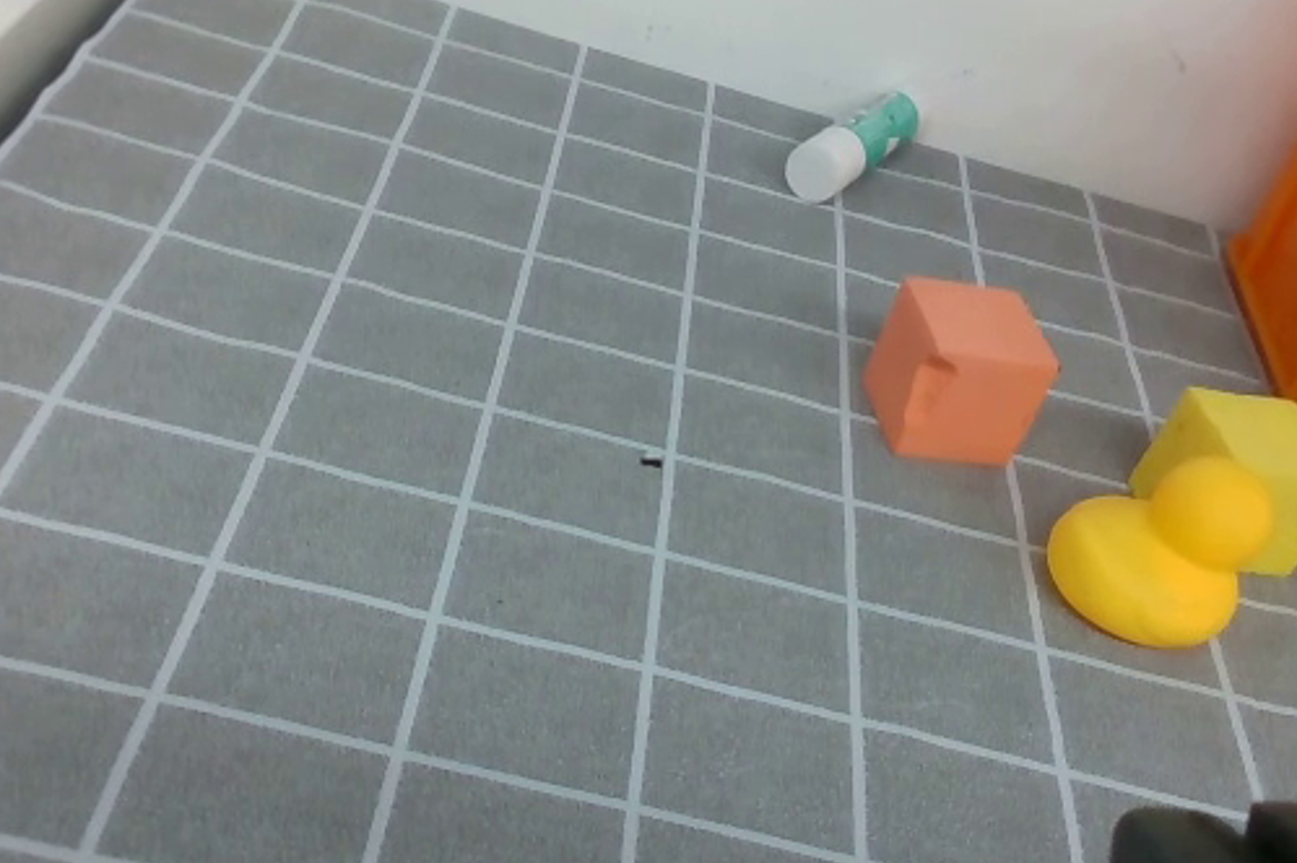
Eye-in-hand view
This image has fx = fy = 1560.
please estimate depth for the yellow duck It's 15.8 in away.
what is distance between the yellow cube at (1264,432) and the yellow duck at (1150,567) Estimated: 2.1 in.
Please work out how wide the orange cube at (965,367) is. Roughly 2.2 in.
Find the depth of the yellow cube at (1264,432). It's 16.4 in away.
